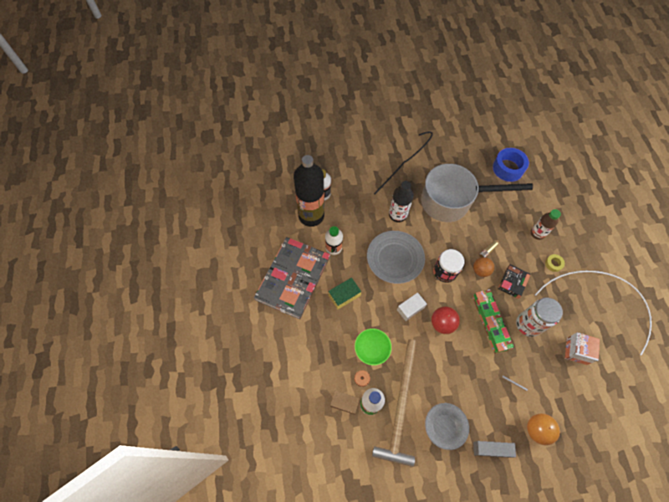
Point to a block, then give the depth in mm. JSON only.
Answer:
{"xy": [411, 306], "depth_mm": 1382}

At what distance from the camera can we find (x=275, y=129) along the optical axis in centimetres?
169.9

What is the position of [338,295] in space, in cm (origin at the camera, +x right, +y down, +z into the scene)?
(1.1, 13.4, 139.1)

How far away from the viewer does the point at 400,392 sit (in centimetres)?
129.4

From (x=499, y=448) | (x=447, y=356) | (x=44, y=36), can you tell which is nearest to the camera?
(x=499, y=448)

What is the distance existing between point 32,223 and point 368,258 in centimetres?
110.9

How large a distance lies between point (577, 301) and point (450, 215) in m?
0.469

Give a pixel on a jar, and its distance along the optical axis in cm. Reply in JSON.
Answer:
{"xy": [448, 266], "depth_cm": 137.5}

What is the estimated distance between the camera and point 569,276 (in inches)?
57.82

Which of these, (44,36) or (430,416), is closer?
(430,416)

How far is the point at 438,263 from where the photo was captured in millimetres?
1399

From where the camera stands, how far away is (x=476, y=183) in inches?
59.15

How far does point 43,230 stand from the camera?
151.5cm

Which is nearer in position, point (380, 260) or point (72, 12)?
point (380, 260)

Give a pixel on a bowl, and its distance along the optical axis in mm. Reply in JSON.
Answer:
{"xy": [446, 426], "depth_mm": 1274}

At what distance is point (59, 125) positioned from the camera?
5.558 feet

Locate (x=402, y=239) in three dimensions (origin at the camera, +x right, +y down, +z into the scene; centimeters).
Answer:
(22.1, -3.7, 150.2)

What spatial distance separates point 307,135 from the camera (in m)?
1.688

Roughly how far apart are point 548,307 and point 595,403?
1.039 ft

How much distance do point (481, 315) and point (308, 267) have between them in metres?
0.547
